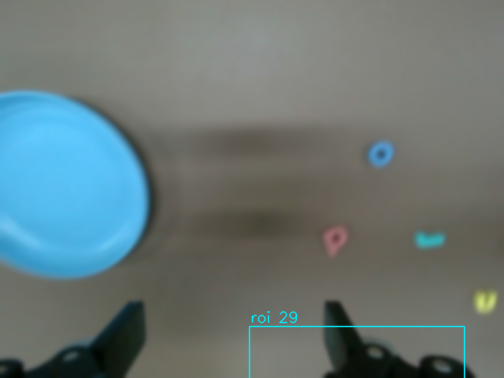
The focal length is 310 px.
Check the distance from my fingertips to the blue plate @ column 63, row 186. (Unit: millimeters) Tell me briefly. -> Looks like 264 mm.
